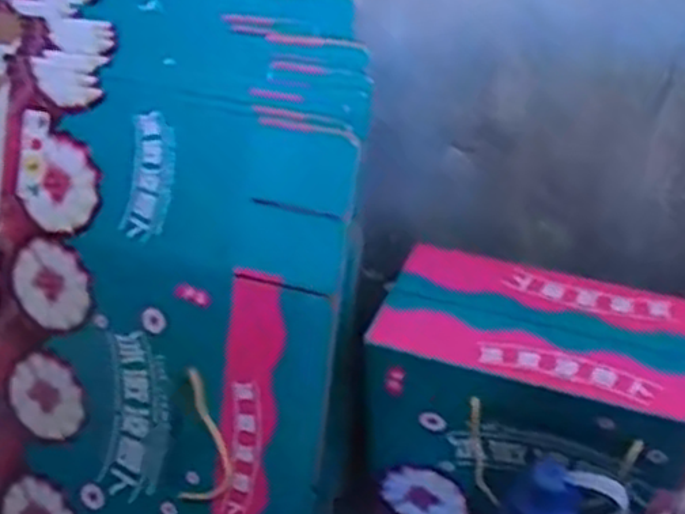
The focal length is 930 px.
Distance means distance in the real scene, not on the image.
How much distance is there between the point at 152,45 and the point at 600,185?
1.454ft

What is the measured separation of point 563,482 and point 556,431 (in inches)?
3.20

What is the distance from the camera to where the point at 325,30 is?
0.85 metres

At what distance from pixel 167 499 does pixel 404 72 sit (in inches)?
18.62

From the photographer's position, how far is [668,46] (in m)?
0.77

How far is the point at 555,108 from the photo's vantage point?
844 mm

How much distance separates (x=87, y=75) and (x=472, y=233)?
415 millimetres

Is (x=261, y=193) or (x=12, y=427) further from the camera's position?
(x=12, y=427)

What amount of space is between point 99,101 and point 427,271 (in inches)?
13.66

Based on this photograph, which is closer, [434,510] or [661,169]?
[661,169]

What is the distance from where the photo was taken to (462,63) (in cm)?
83.6

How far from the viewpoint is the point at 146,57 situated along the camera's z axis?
0.89 metres

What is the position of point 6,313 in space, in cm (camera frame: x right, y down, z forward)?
(-34.1, 5.7, 93.6)

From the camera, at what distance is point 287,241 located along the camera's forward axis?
2.708ft

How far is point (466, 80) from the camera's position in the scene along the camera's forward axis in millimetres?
847

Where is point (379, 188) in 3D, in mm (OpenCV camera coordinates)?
(38, -70, 962)

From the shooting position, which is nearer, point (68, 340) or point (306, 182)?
point (306, 182)

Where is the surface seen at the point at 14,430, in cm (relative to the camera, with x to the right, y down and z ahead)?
(-35.1, 18.6, 98.4)

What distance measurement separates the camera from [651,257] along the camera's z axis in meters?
0.92

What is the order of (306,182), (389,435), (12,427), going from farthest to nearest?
(12,427) > (389,435) > (306,182)

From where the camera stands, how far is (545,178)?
90.5 cm

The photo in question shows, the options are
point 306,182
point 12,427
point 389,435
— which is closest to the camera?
point 306,182

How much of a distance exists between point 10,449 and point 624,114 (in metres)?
0.71
